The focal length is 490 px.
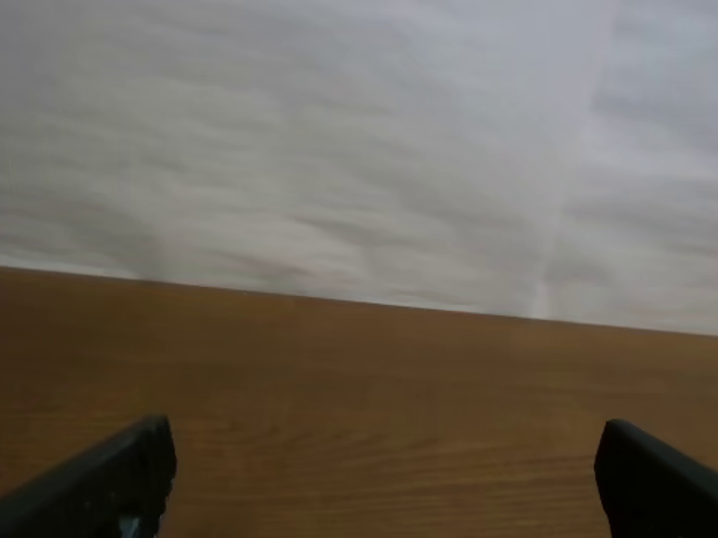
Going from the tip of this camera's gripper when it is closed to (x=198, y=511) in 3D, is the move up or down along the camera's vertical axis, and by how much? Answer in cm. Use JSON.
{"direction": "down", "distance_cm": 13.9}

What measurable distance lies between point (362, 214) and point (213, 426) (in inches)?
12.60

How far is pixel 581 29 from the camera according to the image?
535 millimetres

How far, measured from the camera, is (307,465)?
400 millimetres

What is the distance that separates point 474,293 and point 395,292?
0.11m

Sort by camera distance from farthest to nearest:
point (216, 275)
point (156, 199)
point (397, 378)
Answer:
point (216, 275), point (156, 199), point (397, 378)

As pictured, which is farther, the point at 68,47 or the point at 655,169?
the point at 655,169

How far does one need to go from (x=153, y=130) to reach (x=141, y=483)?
1.888ft

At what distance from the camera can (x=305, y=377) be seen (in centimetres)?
50.9

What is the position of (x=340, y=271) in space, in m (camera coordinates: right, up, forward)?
(-0.024, -0.003, 0.667)

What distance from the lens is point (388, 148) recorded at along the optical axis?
595mm

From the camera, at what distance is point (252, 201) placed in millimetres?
625

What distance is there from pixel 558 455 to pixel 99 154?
0.61 metres

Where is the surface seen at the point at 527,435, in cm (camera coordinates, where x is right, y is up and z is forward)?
(16.2, -16.1, 45.8)

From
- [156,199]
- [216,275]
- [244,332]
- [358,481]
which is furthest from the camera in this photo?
[216,275]

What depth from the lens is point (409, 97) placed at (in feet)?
1.87

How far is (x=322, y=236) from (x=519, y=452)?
1.167ft

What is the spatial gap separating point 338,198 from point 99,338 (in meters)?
0.32

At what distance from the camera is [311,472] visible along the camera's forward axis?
0.39 meters

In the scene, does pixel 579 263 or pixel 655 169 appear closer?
pixel 655 169

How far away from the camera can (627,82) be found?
55.8 cm

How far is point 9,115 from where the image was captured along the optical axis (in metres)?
0.58

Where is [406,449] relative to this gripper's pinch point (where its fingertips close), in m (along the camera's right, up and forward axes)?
(0.038, -0.124, 0.330)

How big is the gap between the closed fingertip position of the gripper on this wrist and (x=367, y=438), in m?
0.36

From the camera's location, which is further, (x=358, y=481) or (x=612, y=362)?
(x=612, y=362)

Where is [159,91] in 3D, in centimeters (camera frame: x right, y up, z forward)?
(-22.9, 20.4, 56.7)

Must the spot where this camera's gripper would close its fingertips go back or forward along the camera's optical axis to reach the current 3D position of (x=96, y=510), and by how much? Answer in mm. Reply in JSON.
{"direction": "back", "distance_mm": 18}
